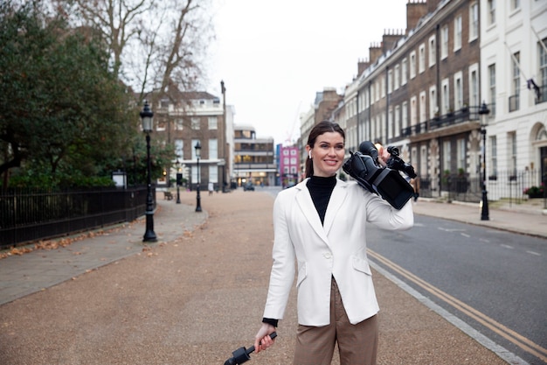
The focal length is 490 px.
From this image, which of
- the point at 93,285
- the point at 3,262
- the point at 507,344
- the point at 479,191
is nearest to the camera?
the point at 507,344

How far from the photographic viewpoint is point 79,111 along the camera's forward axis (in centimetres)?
1424

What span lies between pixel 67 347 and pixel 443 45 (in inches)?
1337

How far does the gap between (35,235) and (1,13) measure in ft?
18.9

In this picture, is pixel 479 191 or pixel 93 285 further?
pixel 479 191

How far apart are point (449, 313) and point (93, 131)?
12711mm

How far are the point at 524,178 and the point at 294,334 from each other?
2228 cm

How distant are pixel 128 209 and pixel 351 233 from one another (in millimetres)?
18581

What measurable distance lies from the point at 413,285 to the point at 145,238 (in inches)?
323

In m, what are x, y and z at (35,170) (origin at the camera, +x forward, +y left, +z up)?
(21.81, 10.69, 0.55)

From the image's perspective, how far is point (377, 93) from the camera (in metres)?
50.5

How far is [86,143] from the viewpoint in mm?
16219

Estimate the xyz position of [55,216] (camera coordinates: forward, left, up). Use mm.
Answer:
(13648, 6124, -957)

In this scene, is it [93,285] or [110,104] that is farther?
[110,104]

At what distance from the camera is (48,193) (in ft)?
43.8

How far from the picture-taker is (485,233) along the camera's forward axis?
14.3 metres

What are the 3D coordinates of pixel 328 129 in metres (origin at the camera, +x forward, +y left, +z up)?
(2.59, -0.30, 0.28)

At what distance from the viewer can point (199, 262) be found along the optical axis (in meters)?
9.84

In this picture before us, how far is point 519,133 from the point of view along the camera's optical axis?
24.1 m

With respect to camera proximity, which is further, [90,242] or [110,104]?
[110,104]

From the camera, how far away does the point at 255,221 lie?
1984 cm

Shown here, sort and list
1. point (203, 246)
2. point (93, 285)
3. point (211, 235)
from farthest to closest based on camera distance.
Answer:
point (211, 235) → point (203, 246) → point (93, 285)

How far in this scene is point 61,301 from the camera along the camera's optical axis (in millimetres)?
6590
